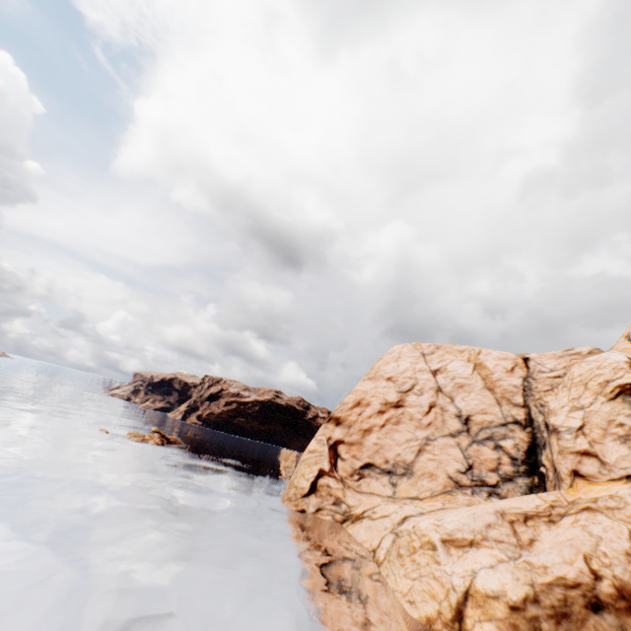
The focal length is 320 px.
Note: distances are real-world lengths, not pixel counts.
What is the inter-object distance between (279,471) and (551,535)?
42.0 m

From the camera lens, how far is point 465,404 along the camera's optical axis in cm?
4538

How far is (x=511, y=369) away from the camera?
44594 millimetres

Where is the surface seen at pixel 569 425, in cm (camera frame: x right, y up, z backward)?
(2424, -1050, -3012)

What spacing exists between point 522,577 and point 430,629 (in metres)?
6.10

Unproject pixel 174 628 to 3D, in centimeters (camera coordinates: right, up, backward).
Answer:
(-610, -1349, -1359)

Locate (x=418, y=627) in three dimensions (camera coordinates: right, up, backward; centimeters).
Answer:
(596, -1807, -1827)

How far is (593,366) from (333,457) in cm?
3258

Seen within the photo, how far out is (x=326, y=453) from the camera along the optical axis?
43094mm

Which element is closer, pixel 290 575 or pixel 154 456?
pixel 290 575

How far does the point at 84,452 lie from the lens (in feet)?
121

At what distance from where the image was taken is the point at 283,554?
76.4 ft

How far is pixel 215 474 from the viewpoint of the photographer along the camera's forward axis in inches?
1636

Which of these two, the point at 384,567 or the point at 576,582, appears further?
the point at 384,567

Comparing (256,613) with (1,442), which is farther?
(1,442)

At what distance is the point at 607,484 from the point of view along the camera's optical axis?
965 inches

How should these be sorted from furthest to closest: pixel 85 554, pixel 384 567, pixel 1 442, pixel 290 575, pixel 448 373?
pixel 448 373 > pixel 1 442 > pixel 384 567 > pixel 290 575 > pixel 85 554

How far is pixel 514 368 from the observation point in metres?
44.5

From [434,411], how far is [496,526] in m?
25.7

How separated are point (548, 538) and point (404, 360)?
3551cm

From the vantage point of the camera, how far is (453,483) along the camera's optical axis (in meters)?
38.0

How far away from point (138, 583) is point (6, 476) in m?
17.7

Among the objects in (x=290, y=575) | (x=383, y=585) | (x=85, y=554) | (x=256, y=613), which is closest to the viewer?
(x=256, y=613)
